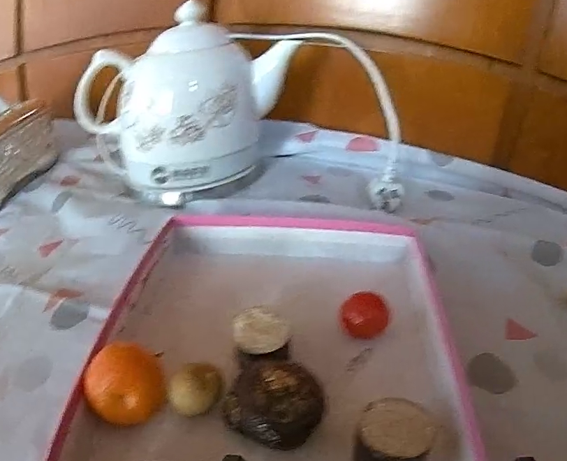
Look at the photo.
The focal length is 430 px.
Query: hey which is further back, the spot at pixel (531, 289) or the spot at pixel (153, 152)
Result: That would be the spot at pixel (153, 152).
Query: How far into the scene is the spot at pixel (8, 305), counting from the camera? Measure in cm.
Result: That's 28.8cm.
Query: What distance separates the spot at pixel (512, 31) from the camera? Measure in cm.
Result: Its depth is about 40.7cm.
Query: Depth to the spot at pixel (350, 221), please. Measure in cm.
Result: It's 31.7cm away.
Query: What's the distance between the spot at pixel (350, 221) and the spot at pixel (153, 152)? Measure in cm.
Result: 20.3cm
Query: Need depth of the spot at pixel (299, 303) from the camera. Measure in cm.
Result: 27.6cm from the camera.
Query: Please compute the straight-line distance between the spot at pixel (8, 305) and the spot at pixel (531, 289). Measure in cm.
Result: 41.8cm or so.
